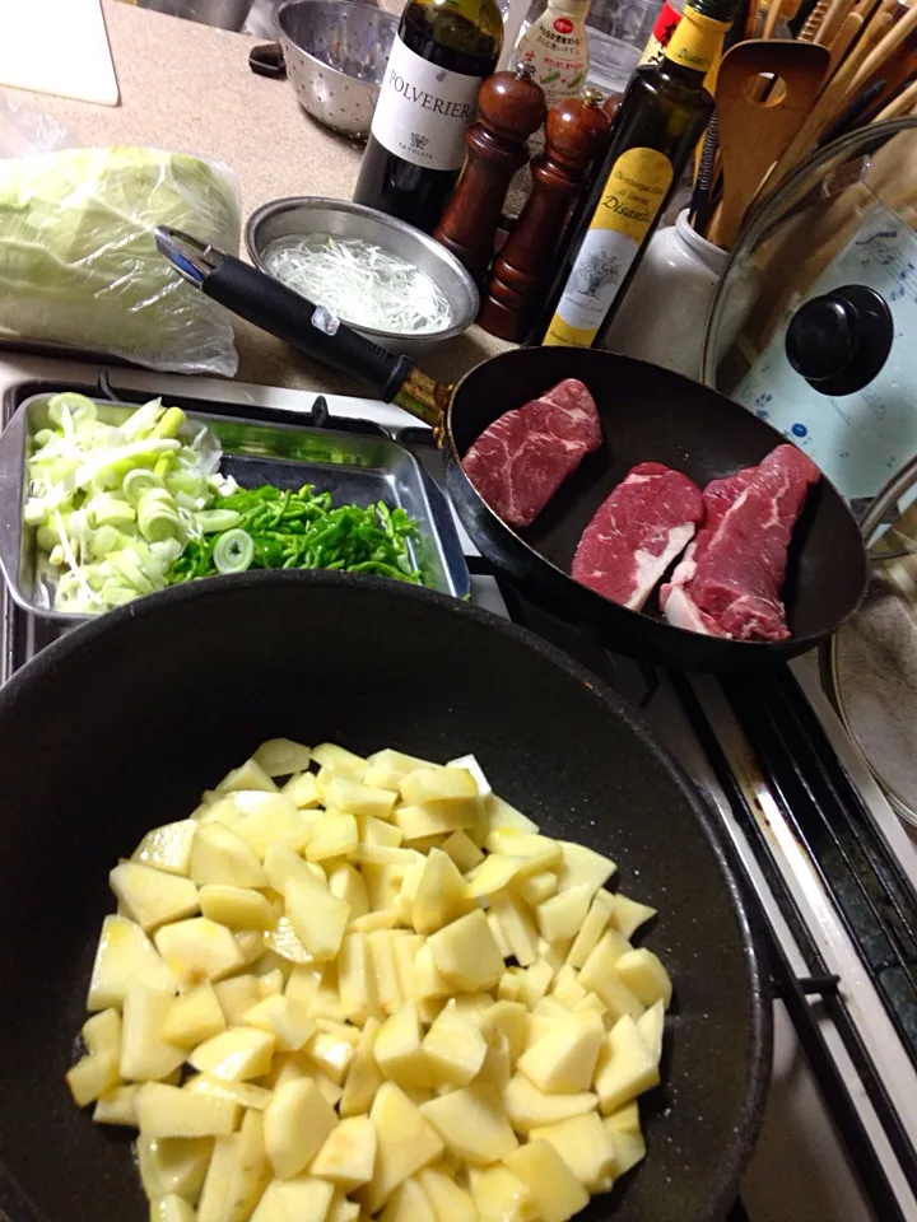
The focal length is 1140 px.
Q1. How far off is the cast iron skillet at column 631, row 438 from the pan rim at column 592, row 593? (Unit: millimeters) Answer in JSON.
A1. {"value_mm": 198}

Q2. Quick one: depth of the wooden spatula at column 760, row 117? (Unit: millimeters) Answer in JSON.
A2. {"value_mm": 732}

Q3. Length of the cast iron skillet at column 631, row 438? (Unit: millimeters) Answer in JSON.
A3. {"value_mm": 485}

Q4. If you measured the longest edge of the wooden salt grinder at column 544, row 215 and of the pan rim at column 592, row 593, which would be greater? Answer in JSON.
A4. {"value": "pan rim"}

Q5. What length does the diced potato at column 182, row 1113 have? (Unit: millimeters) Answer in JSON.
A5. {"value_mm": 40}

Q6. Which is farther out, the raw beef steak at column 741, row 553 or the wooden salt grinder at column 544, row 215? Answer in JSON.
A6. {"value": "wooden salt grinder"}

